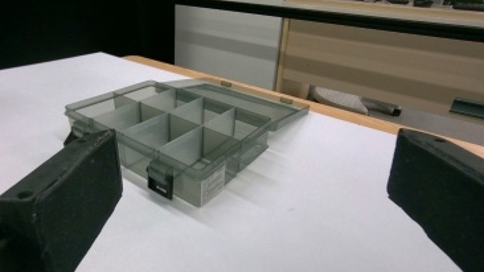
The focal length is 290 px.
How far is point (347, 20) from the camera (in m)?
1.01
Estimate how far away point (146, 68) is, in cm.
60.2
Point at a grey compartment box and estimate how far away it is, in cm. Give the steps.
Location: (192, 126)
Endpoints: (66, 111), (257, 156)
Size in pixels = √((257 − 66)² + (156 − 111)²) = 196 px
Real size ≈ 21.0 cm
Distance = focal length × real size / size in pixels = 290 × 21.0 / 196 = 31.1 cm
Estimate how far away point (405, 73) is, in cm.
117.8
